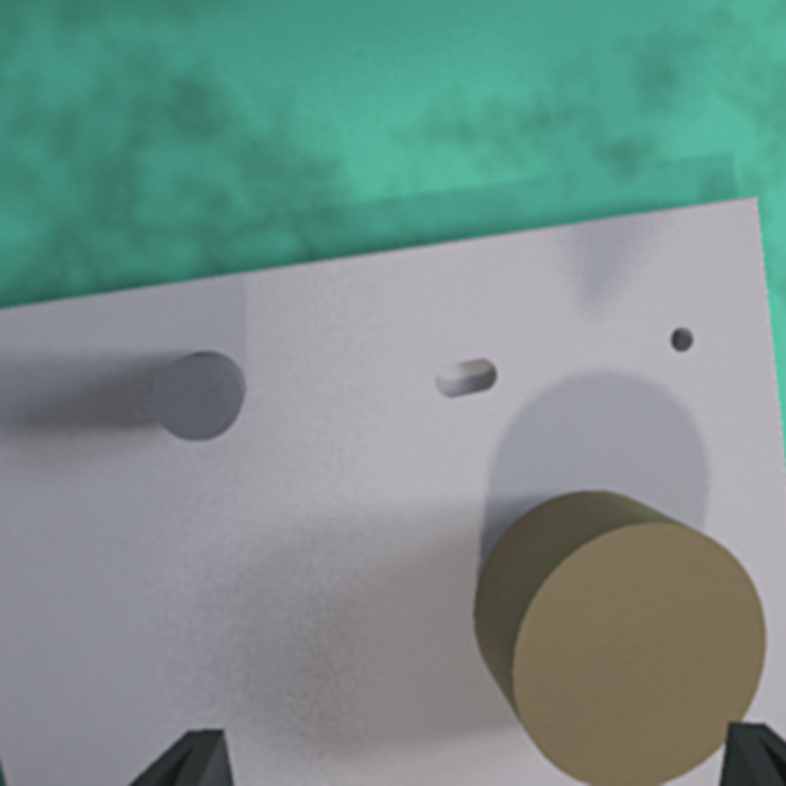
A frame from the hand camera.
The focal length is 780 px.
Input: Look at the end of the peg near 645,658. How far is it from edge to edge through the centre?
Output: 5 centimeters
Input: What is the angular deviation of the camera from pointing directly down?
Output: 10 degrees
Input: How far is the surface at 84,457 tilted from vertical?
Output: 90 degrees
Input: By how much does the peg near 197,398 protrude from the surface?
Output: 2 centimeters
